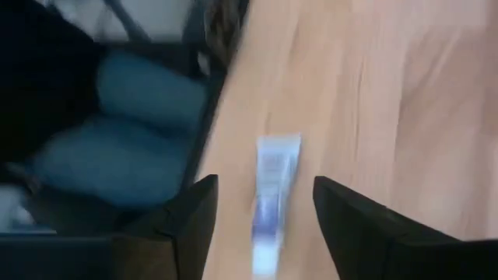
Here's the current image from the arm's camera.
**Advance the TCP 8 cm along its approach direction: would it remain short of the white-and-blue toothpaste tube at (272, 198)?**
no

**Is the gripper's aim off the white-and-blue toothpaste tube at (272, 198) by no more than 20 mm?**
no

